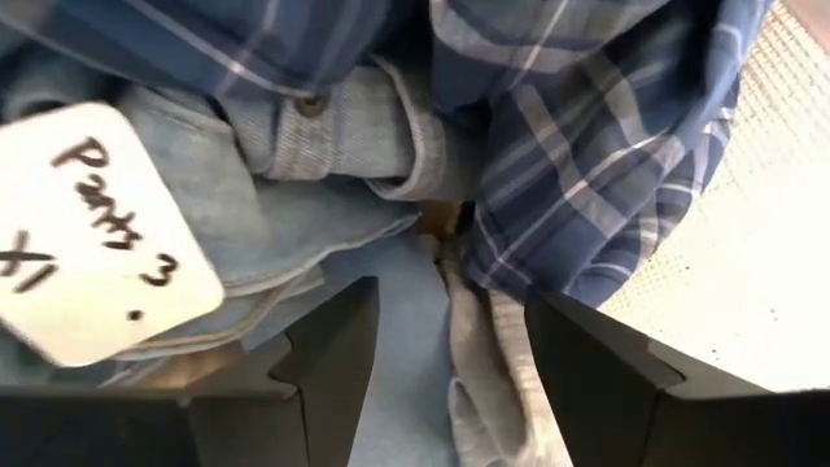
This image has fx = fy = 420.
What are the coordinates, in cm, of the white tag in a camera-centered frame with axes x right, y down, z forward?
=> (-6.3, 0.9, 8.6)
